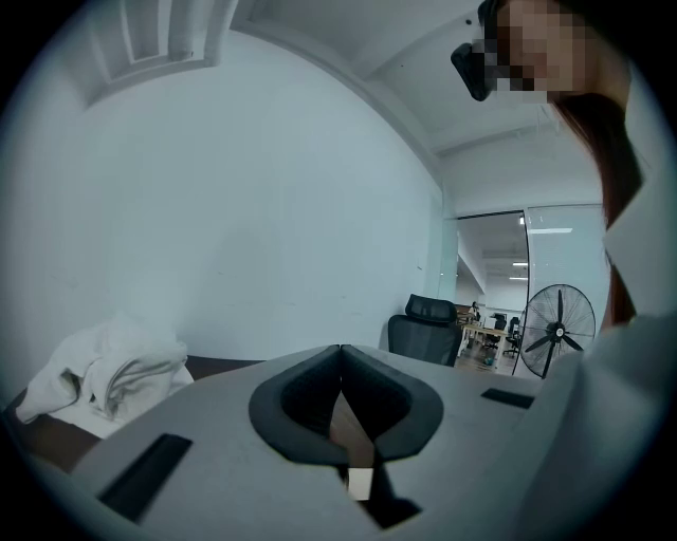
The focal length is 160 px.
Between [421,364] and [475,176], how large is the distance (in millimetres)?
2996

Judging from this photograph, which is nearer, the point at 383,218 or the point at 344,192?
the point at 344,192

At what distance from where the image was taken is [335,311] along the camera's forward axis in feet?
2.644

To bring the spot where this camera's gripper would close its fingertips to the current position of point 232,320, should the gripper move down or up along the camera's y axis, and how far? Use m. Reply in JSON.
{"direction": "down", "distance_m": 0.139}

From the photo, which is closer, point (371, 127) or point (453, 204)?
point (371, 127)

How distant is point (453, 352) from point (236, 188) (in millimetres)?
1546

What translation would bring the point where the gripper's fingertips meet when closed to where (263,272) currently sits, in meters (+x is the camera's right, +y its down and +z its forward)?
(-0.308, -0.044, 0.484)

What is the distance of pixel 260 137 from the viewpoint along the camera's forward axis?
1.771 ft

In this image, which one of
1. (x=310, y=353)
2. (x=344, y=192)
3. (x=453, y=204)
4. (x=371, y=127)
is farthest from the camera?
(x=453, y=204)

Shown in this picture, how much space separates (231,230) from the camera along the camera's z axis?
514mm

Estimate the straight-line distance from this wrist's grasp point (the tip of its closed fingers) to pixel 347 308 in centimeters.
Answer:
75.8

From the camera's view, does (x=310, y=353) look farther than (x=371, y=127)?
No

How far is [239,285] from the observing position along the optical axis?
53.9cm

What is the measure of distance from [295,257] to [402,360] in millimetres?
640

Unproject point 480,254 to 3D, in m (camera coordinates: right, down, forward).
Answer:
(3.906, -0.435, 3.600)

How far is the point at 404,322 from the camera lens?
1.010m

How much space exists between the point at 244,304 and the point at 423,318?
1.068 m

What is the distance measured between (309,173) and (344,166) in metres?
0.246

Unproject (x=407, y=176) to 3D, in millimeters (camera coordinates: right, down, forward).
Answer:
(597, -823, 1238)

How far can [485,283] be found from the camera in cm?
483.7

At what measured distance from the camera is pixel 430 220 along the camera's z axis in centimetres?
150.0

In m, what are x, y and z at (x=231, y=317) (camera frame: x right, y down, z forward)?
(-0.408, 0.179, 0.517)

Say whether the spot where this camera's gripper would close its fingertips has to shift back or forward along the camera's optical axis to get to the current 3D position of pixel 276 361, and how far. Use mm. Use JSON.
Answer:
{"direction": "back", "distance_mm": 27}

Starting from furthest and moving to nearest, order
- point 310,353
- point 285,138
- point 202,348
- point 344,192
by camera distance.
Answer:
point 344,192, point 285,138, point 202,348, point 310,353

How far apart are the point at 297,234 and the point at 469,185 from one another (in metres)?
2.669

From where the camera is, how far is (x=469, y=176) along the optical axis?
1.853 meters

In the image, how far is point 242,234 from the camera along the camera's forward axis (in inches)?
21.26
